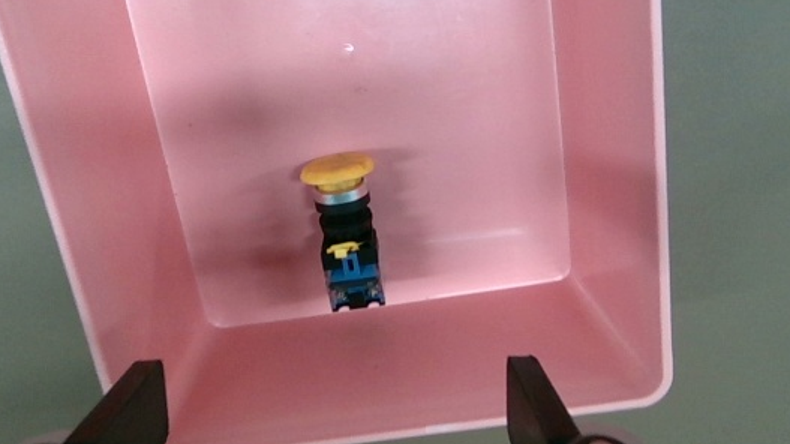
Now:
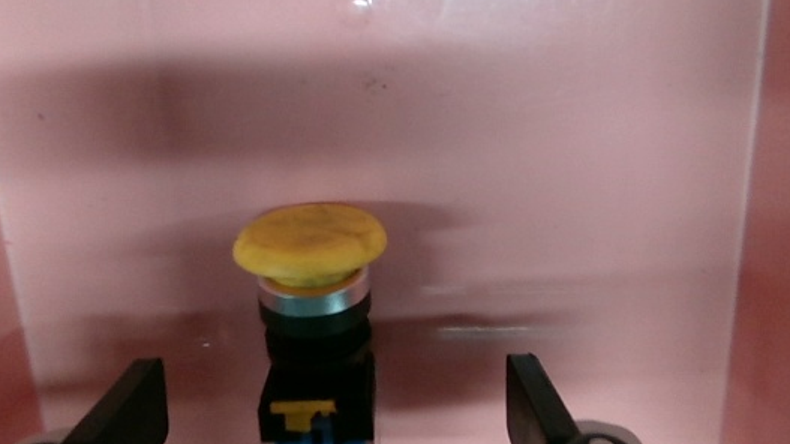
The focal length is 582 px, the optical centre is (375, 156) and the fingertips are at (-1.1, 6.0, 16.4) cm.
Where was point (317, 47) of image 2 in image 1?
[328, 73]
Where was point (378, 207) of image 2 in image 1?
[368, 152]
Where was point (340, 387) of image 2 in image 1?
[359, 238]
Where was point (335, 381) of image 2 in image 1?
[356, 236]
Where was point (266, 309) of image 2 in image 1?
[318, 204]
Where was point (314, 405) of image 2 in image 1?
[347, 244]
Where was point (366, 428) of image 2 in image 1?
[374, 259]
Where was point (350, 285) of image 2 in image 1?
[358, 187]
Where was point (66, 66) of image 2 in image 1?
[200, 95]
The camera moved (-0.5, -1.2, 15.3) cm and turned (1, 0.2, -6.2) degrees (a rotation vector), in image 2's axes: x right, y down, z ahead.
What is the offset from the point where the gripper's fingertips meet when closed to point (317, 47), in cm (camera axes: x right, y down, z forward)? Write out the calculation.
Same point in image 1: (328, 73)
Lens distortion: small
Corrected for the turn = (328, 73) rotated by (-1, -0.2, 6.2) degrees = (335, 79)
Parallax in y = 79 - 47 = 32 px
Pixels from centre = 79 - 156 = -77 px
Depth = (focal length * move down - pixels from centre * move ahead) / parallax = (582 * (-1.2) - (-77) * 15.3) / 32 = (-698.4 - (-1178.1)) / 32 = 479.7 / 32 = 15.0 cm
Right of the camera = (x - centre x) * depth / focal length = (317 - 375) * 15.0 / 582 = -1.5 cm
Down from the camera = (y - centre y) * depth / focal length = (47 - 156) * 15.0 / 582 = -2.8 cm
From the fingertips = (right, down, depth) - fingertips = (-1.5, -2.8, 15.0) - (-1.1, 6.0, 16.4) = (-0.4, -8.8, -1.4) cm
Between the fingers? no
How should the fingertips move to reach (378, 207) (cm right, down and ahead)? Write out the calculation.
Same point in image 1: (368, 152)
Lens distortion: small
Corrected for the turn = (368, 152) rotated by (-1, -0.2, 6.2) degrees = (366, 161)
Parallax in y = 161 - 207 = -46 px
Pixels from centre = 161 - 156 = 5 px
Depth = (focal length * move down - pixels from centre * move ahead) / parallax = (582 * (-1.2) - 5 * 15.3) / (-46) = (-698.4 - 76.5) / (-46) = -774.9 / (-46) = 16.8 cm
Right of the camera = (x - centre x) * depth / focal length = (378 - 375) * 16.8 / 582 = 0.1 cm
Down from the camera = (y - centre y) * depth / focal length = (207 - 156) * 16.8 / 582 = 1.5 cm
From the fingertips = (right, down, depth) - fingertips = (0.1, 1.5, 16.8) - (-1.1, 6.0, 16.4) = (1.2, -4.5, 0.4) cm
Between the fingers? no
